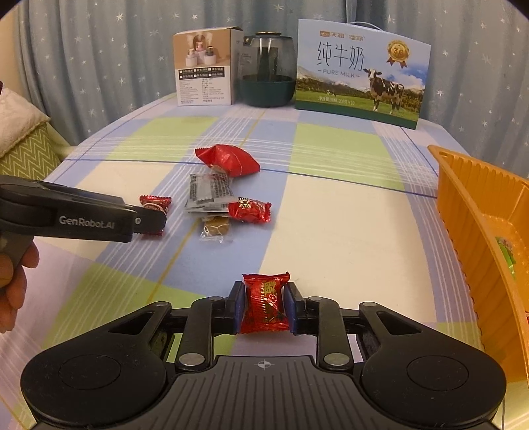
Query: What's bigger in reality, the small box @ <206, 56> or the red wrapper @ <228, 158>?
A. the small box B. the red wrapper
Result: A.
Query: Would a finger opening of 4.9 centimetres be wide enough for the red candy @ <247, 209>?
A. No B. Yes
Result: B.
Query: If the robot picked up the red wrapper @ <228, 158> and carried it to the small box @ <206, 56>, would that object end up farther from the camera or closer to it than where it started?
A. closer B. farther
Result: B.
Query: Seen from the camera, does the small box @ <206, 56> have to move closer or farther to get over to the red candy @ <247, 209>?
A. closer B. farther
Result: A.
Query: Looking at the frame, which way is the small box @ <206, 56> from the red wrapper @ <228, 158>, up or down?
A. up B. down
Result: A.
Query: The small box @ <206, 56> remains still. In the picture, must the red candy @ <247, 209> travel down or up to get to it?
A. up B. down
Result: A.
